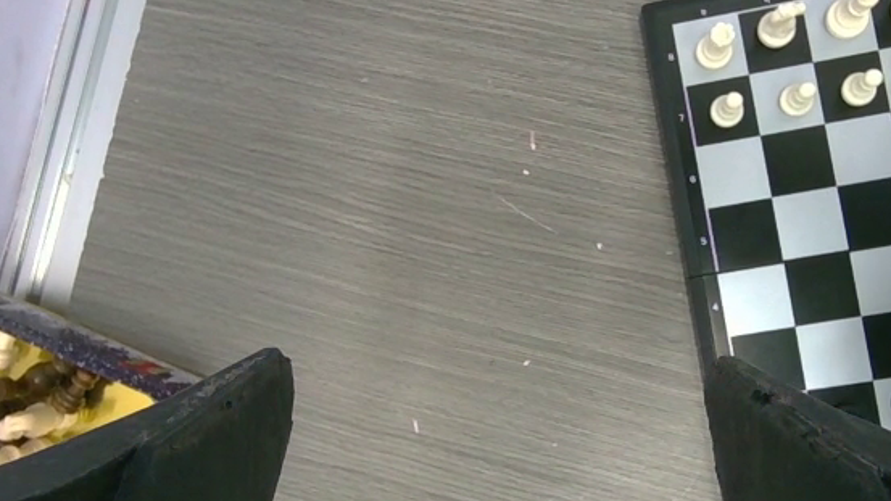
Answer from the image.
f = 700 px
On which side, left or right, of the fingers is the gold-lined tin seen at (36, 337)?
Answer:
left
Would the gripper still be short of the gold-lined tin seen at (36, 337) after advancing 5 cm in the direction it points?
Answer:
yes
